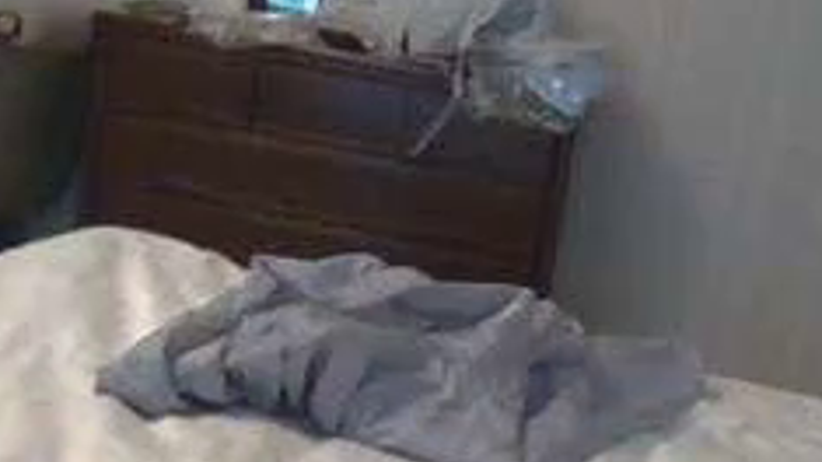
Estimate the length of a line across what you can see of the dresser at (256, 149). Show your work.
Actual size: about 112.6 cm
Edge pixels: (92, 123), (562, 198)
Apparent size = sqrt((562 - 92)^2 + (198 - 123)^2) = 476 px
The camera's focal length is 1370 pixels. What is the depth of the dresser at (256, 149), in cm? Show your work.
Distance from the camera = focal length * actual size / apparent size = 1370 * 112.6 / 476 = 324.1 cm
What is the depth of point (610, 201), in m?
3.705
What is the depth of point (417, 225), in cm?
322.1
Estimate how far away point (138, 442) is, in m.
1.049
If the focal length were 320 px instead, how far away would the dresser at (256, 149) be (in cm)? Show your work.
Distance from the camera = focal length * actual size / apparent size = 320 * 112.6 / 476 = 75.7 cm
